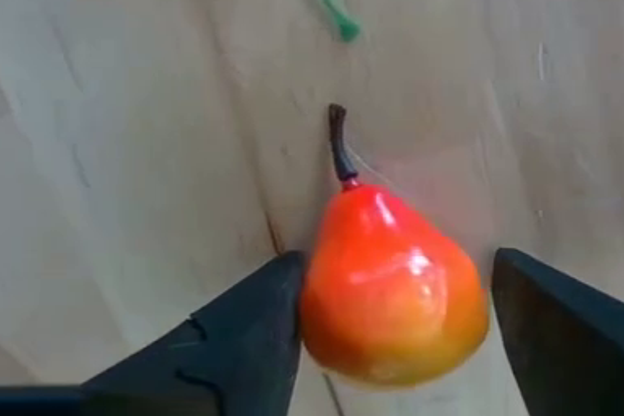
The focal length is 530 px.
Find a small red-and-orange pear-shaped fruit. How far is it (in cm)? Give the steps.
Location: (393, 315)
Opposite edges: (318, 239), (472, 263)
Span in the image = √((472 − 318)² + (263 − 239)²) = 156 px
Real span ≈ 2.9 cm
Depth = focal length × real span / span in the image = 530 × 2.9 / 156 = 9.9 cm
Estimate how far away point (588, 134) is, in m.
0.10
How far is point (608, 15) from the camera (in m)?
0.10
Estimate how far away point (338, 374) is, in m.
0.10
